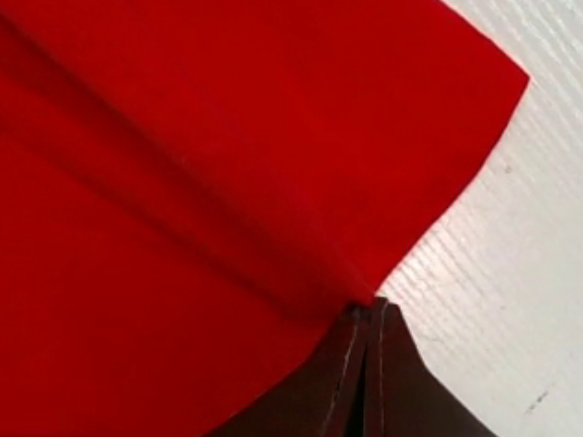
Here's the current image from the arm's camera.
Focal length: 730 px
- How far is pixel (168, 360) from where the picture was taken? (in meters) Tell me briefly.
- Its depth is about 0.215 m.
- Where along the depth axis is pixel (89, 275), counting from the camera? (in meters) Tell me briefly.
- Maybe 0.216 m.
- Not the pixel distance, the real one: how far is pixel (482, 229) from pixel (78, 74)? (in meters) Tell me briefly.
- Somewhere around 0.126 m.
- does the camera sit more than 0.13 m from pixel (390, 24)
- Yep.
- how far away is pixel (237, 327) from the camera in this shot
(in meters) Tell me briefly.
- 0.215 m.
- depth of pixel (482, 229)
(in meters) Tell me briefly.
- That's 0.223 m.
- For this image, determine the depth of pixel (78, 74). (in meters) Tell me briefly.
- Its depth is about 0.211 m.
